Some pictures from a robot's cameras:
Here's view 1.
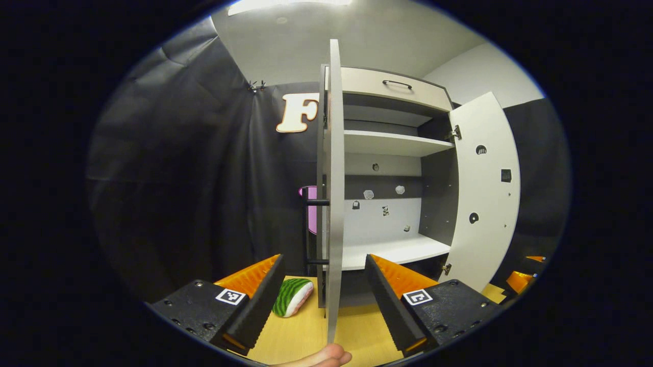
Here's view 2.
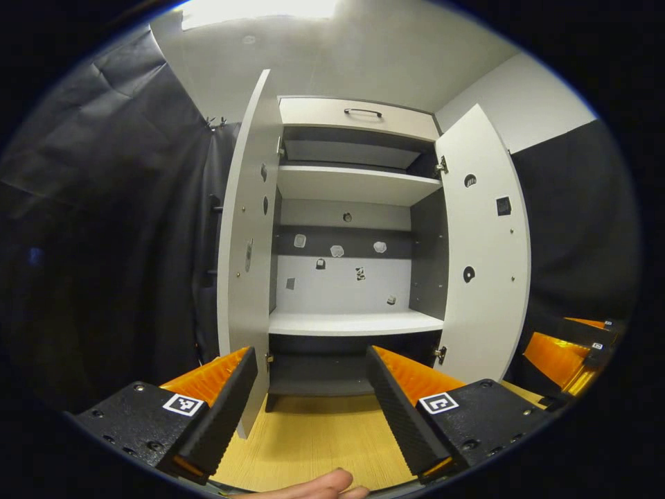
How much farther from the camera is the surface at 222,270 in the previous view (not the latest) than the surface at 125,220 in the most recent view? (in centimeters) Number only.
8.5
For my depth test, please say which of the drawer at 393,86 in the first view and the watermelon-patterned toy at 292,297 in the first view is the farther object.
watermelon-patterned toy
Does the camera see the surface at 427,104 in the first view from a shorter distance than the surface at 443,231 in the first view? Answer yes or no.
yes
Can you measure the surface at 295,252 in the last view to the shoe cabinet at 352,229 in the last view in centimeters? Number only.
22.2
